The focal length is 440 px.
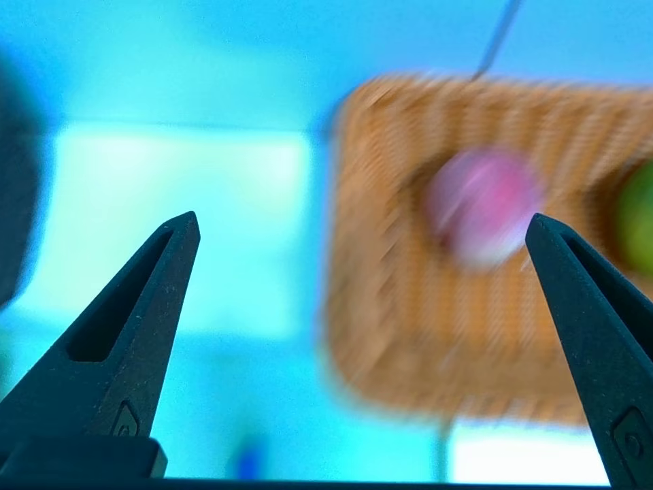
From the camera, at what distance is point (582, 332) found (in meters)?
0.10

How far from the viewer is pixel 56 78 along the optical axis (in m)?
0.32

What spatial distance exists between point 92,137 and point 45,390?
37.0cm

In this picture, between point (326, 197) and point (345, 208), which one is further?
point (326, 197)

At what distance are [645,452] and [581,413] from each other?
16.6 cm

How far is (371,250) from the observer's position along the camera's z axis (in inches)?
11.34

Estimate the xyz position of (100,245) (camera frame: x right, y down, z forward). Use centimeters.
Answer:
(-18.1, 0.0, 35.1)

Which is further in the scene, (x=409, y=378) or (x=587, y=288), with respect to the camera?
(x=409, y=378)

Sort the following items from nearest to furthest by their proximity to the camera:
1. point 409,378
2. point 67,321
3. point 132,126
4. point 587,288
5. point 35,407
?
point 35,407, point 587,288, point 409,378, point 67,321, point 132,126

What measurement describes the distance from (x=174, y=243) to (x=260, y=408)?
22.2 centimetres

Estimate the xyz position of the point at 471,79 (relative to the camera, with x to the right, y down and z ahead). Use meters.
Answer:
(0.090, -0.103, 0.276)

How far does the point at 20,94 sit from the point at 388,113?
282mm

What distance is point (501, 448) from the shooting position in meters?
0.29

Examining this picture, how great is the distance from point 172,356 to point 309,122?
0.20 metres

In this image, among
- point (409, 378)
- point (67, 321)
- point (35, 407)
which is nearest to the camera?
point (35, 407)

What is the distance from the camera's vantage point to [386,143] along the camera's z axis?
301 millimetres

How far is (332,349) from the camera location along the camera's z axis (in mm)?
229

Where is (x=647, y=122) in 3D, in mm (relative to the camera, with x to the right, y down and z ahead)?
(201, -76, 277)

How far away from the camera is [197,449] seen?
29.3 cm

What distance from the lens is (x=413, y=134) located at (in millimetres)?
305

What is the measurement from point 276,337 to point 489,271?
0.521 feet

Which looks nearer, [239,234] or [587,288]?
[587,288]

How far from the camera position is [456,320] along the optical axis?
305 millimetres
